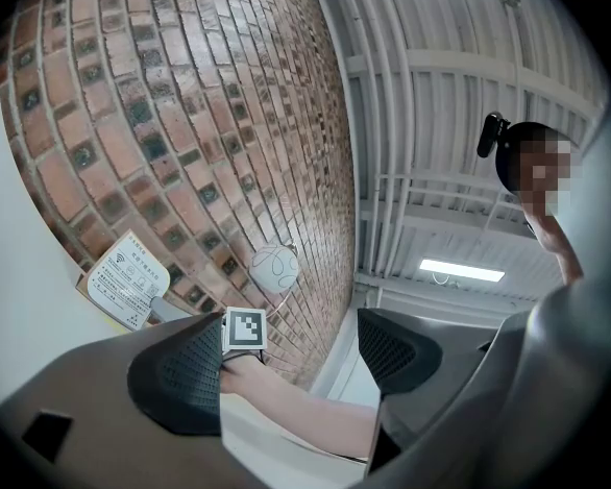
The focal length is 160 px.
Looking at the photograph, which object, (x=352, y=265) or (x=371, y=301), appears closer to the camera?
(x=352, y=265)

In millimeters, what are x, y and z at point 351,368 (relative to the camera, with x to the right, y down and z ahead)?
(727, 1880, 2045)

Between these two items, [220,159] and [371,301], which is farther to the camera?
[371,301]

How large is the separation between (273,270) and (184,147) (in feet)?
1.122

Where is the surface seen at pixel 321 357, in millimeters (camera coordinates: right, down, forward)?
(245, 1560, 1953)

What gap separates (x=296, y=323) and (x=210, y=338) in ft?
3.173

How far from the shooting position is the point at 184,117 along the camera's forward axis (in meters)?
0.208

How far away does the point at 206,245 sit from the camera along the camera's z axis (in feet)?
1.119

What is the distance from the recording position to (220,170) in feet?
1.066

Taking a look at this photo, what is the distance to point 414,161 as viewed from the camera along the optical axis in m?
1.510

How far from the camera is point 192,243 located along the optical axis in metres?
0.306

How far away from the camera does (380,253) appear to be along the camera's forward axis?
214.8 centimetres

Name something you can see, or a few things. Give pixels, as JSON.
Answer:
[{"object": "card stand", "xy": [127, 277]}]

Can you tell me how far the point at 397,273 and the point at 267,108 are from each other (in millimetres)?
3245

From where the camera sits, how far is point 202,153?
27.3cm

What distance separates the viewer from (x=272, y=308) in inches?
25.66

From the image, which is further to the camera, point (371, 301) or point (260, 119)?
point (371, 301)

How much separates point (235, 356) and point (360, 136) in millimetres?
2169
